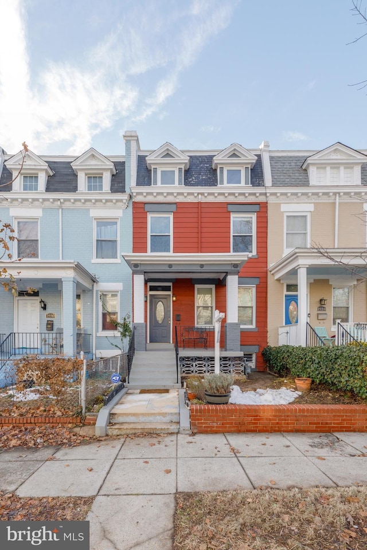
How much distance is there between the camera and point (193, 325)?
11.9m

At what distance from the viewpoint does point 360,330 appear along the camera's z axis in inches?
342

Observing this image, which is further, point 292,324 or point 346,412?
point 292,324

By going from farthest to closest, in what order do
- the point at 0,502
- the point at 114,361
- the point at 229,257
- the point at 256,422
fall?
the point at 229,257
the point at 114,361
the point at 256,422
the point at 0,502

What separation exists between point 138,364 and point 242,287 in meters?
5.14

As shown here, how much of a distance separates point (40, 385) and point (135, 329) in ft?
12.7

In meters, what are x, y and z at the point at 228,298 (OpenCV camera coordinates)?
(1.48, 0.78, 10.19)

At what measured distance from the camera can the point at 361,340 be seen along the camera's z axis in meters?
8.29

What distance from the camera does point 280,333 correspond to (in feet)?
37.4

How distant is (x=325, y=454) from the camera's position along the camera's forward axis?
182 inches

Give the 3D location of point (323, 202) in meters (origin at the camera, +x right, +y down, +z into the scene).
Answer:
(5.43, -2.81, 11.98)

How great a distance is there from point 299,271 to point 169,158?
6678 millimetres

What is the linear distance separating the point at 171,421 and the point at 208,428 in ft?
2.54

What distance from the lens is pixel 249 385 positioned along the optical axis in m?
8.65

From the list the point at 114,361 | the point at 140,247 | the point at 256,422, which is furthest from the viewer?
the point at 140,247

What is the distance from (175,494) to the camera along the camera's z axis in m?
3.56

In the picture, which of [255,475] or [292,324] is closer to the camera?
[255,475]

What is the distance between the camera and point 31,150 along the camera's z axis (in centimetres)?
1260

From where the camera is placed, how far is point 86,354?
11352 millimetres

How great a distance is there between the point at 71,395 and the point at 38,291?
22.4 ft

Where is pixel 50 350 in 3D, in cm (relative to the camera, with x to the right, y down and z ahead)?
(-472, 270, 1101)

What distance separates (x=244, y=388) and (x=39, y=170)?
10.9 meters

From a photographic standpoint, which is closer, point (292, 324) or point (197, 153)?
point (292, 324)
